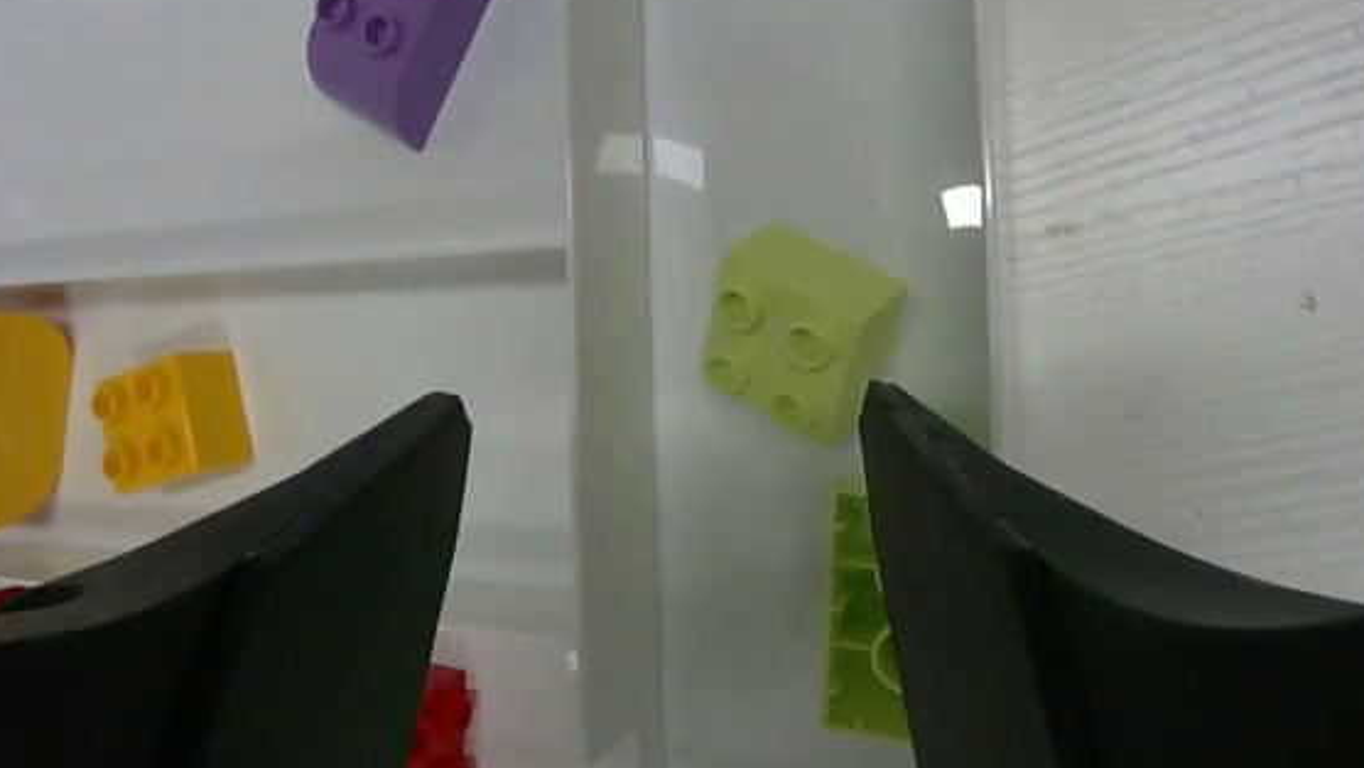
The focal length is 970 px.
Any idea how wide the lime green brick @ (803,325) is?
3.6 centimeters.

